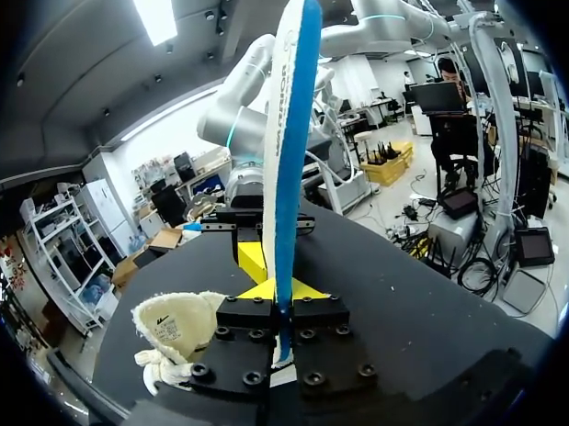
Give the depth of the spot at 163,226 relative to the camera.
329 centimeters
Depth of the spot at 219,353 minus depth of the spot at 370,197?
-182 centimeters
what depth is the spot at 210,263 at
41 centimeters
